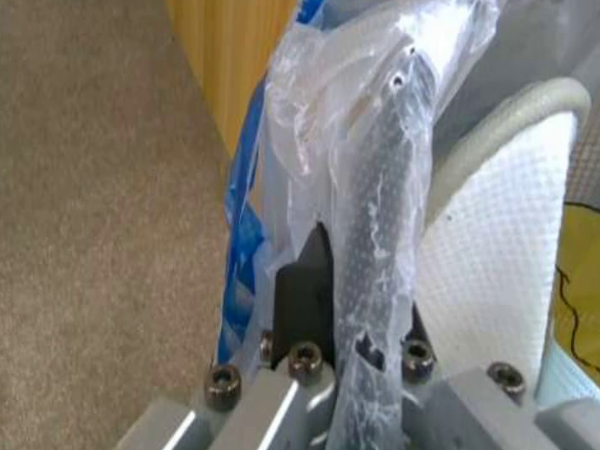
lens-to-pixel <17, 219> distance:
0.47 meters
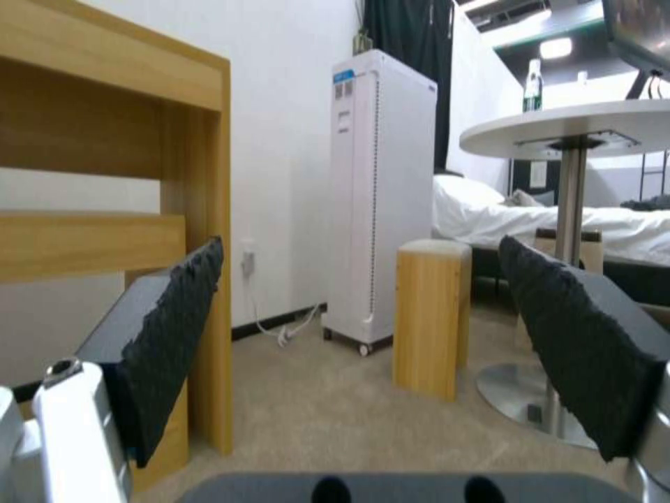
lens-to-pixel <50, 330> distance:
1.13 meters
